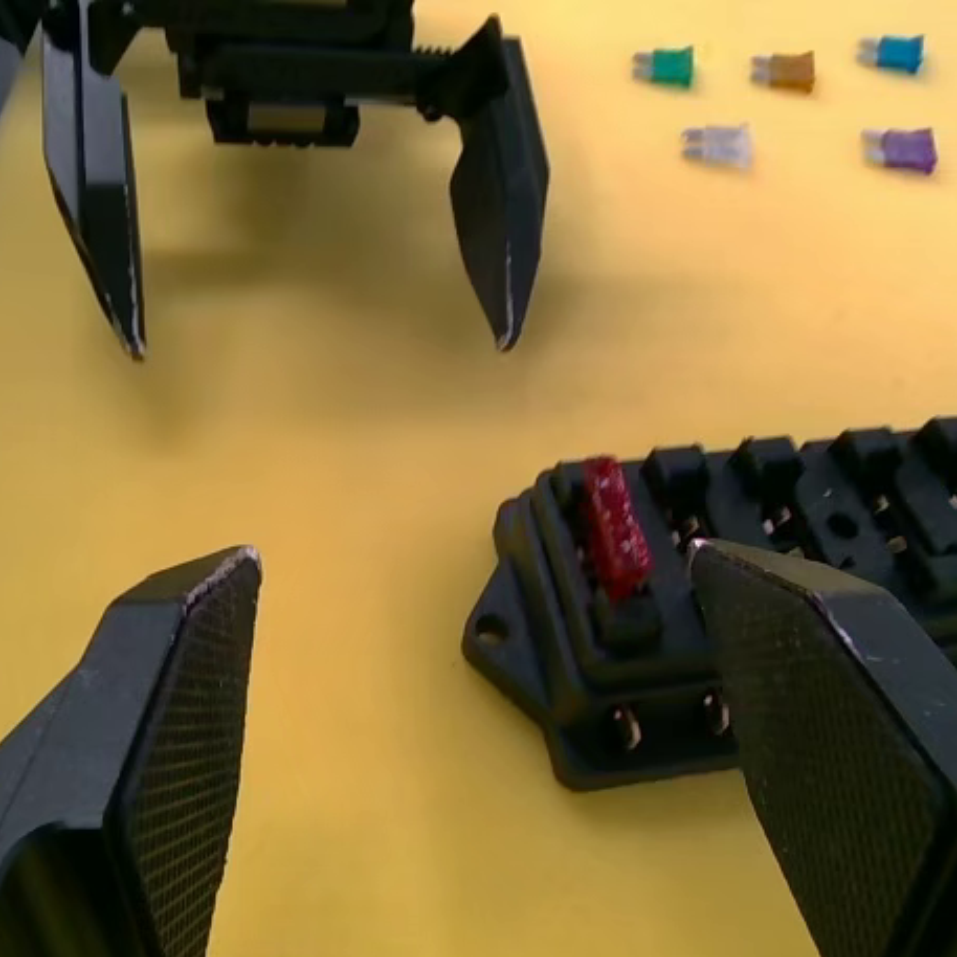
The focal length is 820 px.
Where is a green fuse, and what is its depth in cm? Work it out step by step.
Location: (662, 63)
Edge pixels: (633, 67), (692, 67)
Size in the image = 692 - 633 = 59 px
True size ≈ 1.9 cm
Depth = focal length * true size / size in the image = 820 * 1.9 / 59 = 26.4 cm
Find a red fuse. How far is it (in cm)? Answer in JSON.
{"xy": [620, 553], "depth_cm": 11.8}
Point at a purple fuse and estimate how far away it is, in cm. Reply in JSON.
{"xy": [895, 147], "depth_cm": 24.6}
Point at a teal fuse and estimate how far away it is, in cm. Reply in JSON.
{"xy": [899, 53], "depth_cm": 27.7}
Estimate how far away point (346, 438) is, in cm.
16.8
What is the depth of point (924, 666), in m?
0.07
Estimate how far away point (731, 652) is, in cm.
10.3
